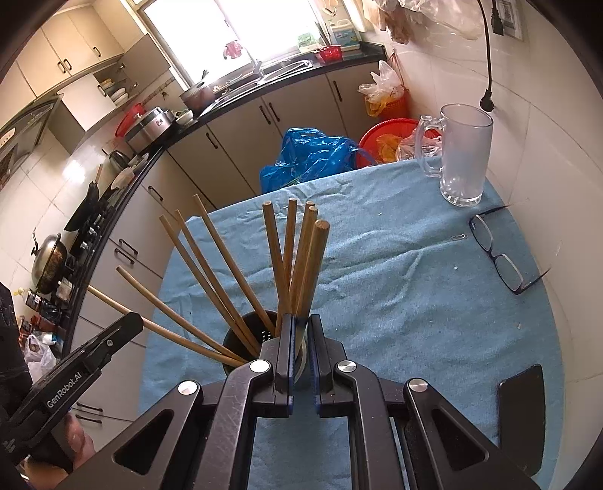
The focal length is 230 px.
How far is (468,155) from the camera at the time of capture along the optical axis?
0.753ft

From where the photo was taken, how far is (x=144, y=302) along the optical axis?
958 mm

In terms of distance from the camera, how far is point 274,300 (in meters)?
0.339

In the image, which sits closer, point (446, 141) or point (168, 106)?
point (446, 141)

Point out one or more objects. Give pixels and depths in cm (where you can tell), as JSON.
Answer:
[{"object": "frosted glass mug", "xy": [466, 158]}, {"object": "paper clip", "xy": [458, 238], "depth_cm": 27.7}, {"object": "black phone", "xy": [522, 407]}, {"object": "black perforated holder", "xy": [235, 339], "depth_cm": 22.4}]

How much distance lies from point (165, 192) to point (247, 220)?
1.077 meters

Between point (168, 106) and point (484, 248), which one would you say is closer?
point (484, 248)

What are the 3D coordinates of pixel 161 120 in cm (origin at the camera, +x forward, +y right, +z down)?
(110.7, -88.5, -91.0)

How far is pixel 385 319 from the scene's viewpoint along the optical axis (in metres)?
0.267

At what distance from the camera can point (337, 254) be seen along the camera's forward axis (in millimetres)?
340

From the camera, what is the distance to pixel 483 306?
0.718 feet

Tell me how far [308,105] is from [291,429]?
1.328 m

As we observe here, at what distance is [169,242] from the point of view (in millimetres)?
1199

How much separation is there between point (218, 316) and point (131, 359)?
845 millimetres

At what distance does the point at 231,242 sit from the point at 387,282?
30.0cm

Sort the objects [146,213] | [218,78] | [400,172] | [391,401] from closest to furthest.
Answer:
1. [391,401]
2. [400,172]
3. [146,213]
4. [218,78]

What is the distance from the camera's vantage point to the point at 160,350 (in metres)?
0.365

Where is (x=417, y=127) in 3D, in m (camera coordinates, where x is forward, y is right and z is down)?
(0.262, 0.174, -0.192)
